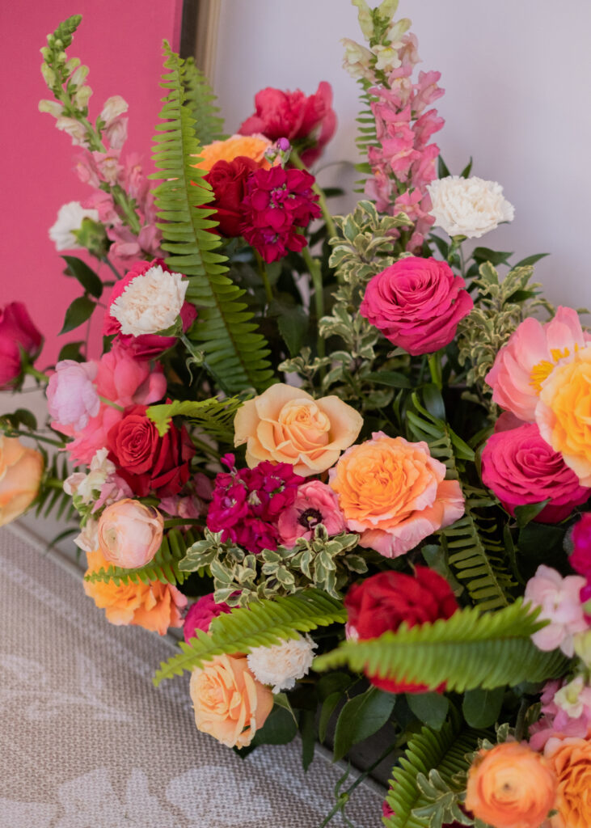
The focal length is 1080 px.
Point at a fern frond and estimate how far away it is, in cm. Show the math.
Pixel: (199, 247)
Opposite edges: (164, 43), (238, 388)
Span in pixels = sqrt((238 - 164)^2 + (388 - 43)^2) = 353 px
Real span: about 25.5 cm
Distance from the camera = focal length * real span / span in pixels = 1080 * 25.5 / 353 = 78.0 cm
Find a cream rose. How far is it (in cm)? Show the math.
Pixel: (296, 428)
Opposite edges: (234, 425), (358, 433)
Span in pixels = sqrt((358 - 234)^2 + (433 - 425)^2) = 124 px
Real span: about 8.5 cm
Distance from the camera = focal length * real span / span in pixels = 1080 * 8.5 / 124 = 74.0 cm
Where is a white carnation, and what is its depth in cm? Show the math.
Pixel: (468, 205)
Opposite edges: (431, 200), (514, 213)
Span in pixels = sqrt((514 - 431)^2 + (213 - 200)^2) = 84 px
Real span: about 5.9 cm
Distance from the camera = focal length * real span / span in pixels = 1080 * 5.9 / 84 = 75.9 cm
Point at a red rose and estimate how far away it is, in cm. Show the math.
Pixel: (397, 608)
Opposite edges: (368, 678), (427, 568)
Span in pixels = sqrt((427 - 368)^2 + (678 - 568)^2) = 125 px
Real span: about 6.8 cm
Distance from the camera = focal length * real span / span in pixels = 1080 * 6.8 / 125 = 58.8 cm
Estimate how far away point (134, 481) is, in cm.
79.0
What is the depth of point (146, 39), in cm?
102.2
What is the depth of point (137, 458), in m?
0.761
